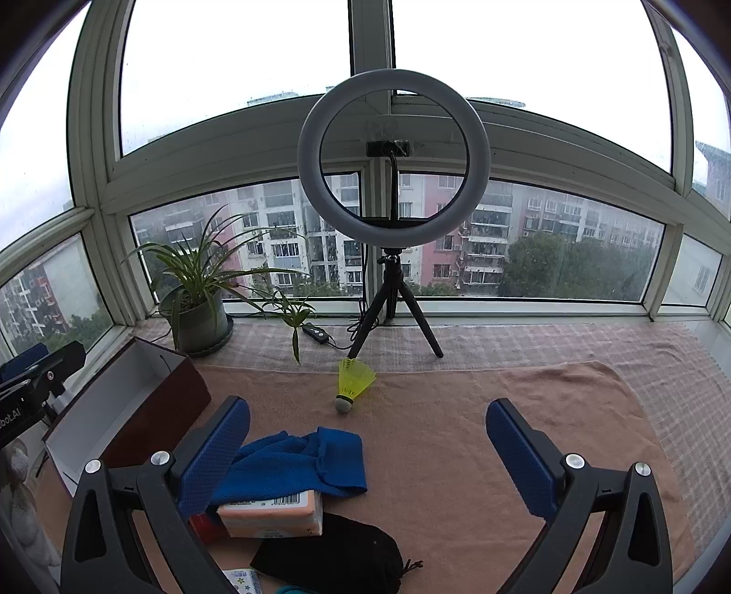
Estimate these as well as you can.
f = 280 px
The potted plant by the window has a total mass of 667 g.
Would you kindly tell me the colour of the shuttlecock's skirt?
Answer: The shuttlecock's skirt is bright yellow.
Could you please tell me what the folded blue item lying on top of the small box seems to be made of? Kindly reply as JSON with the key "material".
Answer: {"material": "fabric"}
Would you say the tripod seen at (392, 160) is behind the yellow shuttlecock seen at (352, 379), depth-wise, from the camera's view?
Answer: No
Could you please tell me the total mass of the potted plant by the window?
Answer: It is 667 g.
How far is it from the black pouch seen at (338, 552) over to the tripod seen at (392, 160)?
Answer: 49 cm
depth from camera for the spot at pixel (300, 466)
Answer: 29 cm
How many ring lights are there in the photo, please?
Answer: Just one ring light.
